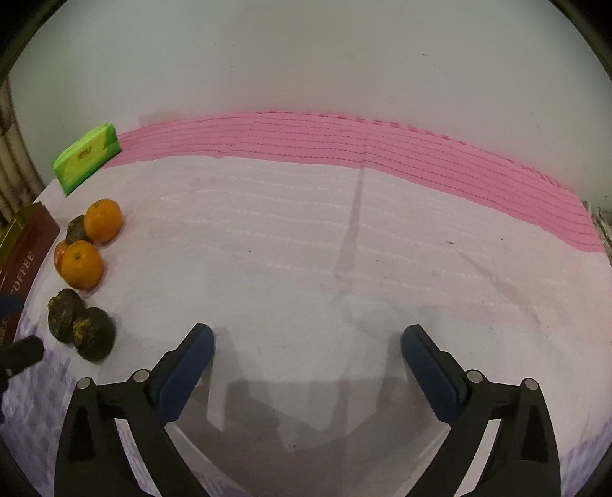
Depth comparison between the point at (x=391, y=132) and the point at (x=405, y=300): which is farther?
point at (x=391, y=132)
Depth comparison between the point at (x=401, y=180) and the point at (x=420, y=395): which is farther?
point at (x=401, y=180)
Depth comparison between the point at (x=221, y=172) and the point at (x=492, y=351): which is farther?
point at (x=221, y=172)
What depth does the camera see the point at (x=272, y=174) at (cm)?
19.9
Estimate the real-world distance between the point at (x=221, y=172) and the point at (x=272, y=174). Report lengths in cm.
5.3
